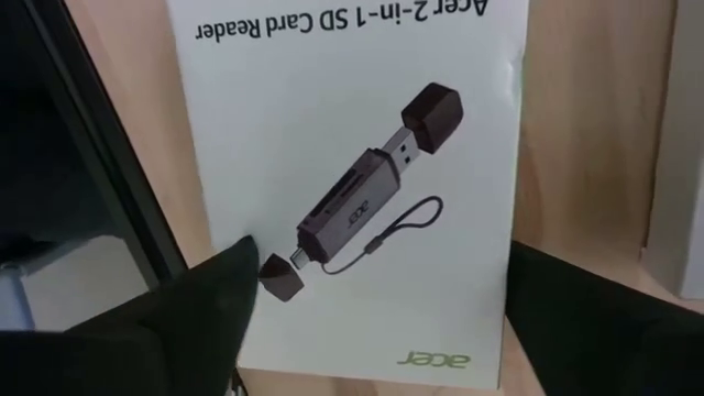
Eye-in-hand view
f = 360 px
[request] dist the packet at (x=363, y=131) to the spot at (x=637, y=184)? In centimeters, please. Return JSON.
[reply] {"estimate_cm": 7.4}
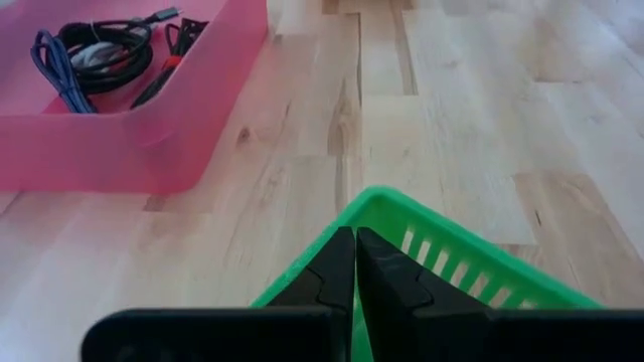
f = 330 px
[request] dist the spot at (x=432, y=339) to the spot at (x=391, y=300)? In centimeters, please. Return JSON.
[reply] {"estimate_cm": 1.8}
